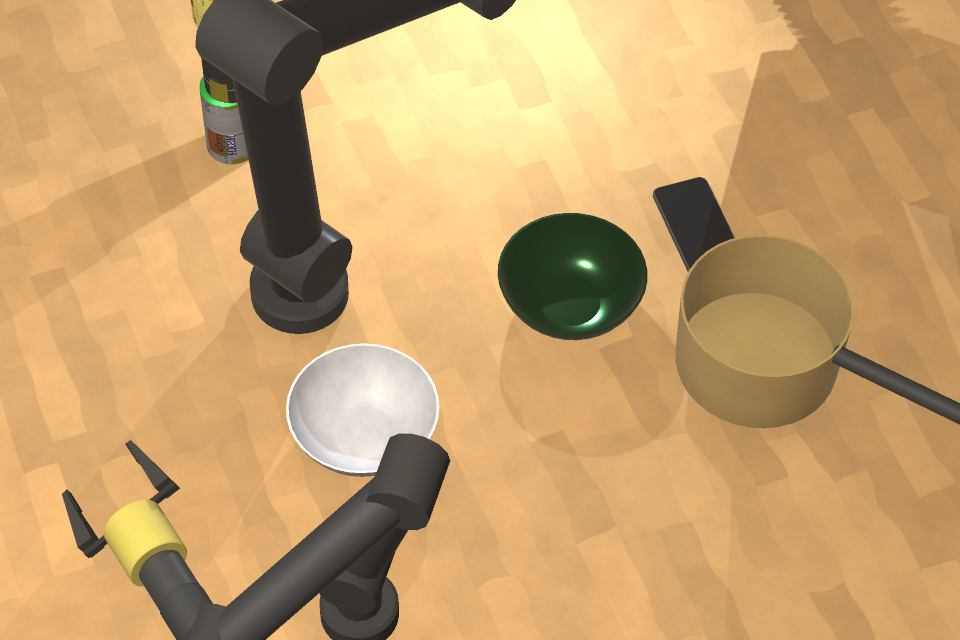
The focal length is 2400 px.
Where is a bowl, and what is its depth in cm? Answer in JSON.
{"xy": [359, 406], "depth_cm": 281.4}
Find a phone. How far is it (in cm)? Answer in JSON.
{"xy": [692, 218], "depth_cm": 297.1}
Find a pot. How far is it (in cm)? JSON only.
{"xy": [774, 335], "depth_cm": 287.9}
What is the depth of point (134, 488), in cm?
275.2
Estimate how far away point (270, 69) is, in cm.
243.8
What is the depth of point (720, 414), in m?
2.809
